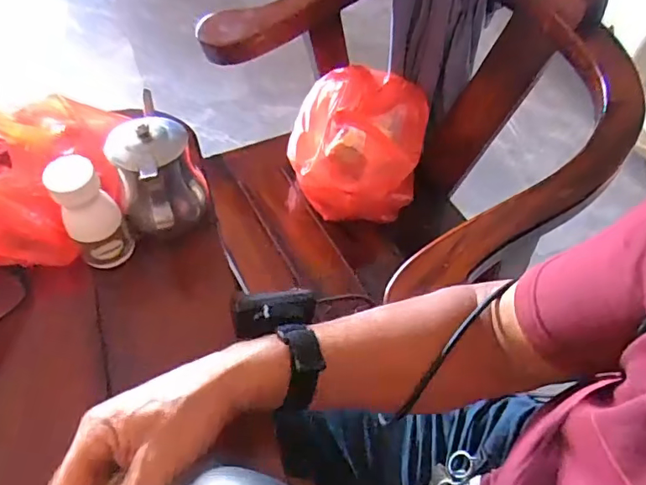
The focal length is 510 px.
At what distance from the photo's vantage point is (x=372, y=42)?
55.18 inches

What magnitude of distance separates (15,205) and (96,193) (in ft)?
0.276

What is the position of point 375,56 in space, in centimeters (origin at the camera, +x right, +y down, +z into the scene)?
(14.6, -51.4, 143.5)

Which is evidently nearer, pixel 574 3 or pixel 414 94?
pixel 574 3

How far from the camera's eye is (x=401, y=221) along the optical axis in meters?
0.890

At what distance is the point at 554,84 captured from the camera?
1.259 meters

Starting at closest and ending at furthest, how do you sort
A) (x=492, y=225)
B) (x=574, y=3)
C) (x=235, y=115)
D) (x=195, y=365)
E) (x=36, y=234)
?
(x=195, y=365)
(x=36, y=234)
(x=492, y=225)
(x=574, y=3)
(x=235, y=115)

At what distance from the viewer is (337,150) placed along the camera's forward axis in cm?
76.4

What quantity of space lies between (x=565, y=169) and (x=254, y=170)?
1.797 ft

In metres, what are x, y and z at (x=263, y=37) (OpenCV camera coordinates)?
(-0.087, -0.302, 0.765)

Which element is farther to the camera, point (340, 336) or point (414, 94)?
point (414, 94)

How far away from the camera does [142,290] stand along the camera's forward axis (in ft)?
1.753

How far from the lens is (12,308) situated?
0.464 metres

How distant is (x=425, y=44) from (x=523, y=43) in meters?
0.145

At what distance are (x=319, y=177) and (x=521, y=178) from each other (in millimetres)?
832

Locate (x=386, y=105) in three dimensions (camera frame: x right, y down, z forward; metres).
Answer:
(0.098, -0.212, 0.799)

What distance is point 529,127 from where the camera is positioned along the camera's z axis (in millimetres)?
1310

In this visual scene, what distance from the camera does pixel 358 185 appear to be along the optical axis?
785 millimetres

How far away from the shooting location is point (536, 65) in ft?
2.373

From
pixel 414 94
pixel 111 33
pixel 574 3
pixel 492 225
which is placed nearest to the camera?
pixel 492 225

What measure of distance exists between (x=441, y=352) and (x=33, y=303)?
1.225 feet

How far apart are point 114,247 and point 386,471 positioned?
1.387 feet
